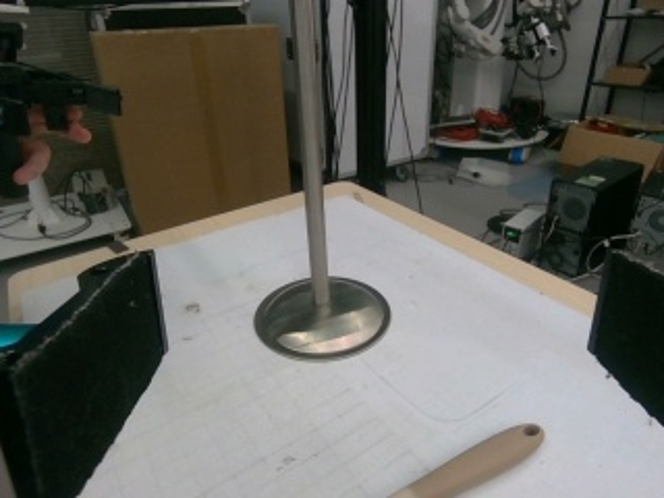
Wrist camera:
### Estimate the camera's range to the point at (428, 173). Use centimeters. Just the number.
283.6

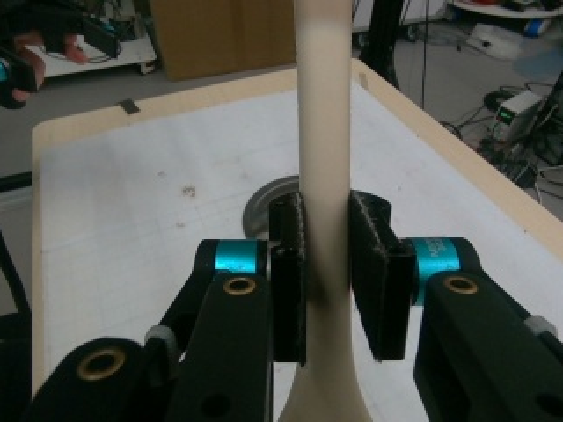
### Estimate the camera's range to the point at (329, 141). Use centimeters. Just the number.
9.5

